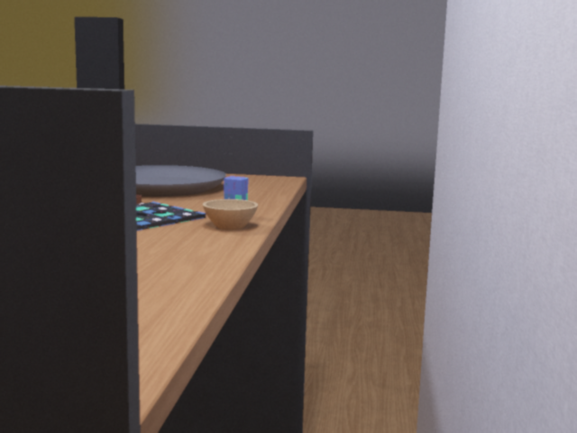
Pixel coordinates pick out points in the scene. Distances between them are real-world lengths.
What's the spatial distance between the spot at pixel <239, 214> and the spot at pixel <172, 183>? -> 0.433 m
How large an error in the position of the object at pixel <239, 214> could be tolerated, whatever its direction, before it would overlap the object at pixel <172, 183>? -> 0.207 m
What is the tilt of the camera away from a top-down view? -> 78°
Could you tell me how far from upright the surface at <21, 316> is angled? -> 0°
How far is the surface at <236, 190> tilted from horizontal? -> 90°
